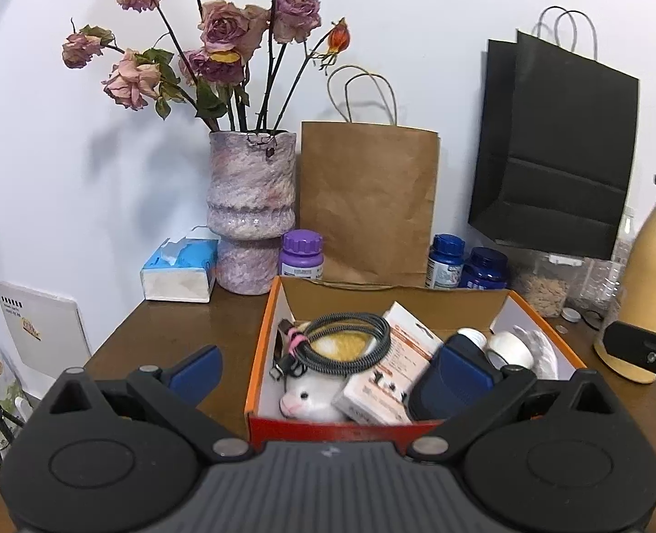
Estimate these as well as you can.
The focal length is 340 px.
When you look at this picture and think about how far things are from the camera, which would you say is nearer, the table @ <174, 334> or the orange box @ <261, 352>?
The orange box.
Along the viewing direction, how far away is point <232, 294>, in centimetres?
51.7 centimetres.
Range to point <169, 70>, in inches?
15.1 inches.
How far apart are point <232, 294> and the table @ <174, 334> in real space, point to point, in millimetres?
132 millimetres.
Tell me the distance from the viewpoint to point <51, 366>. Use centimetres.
78.4 centimetres.
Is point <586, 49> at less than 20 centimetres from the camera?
No.
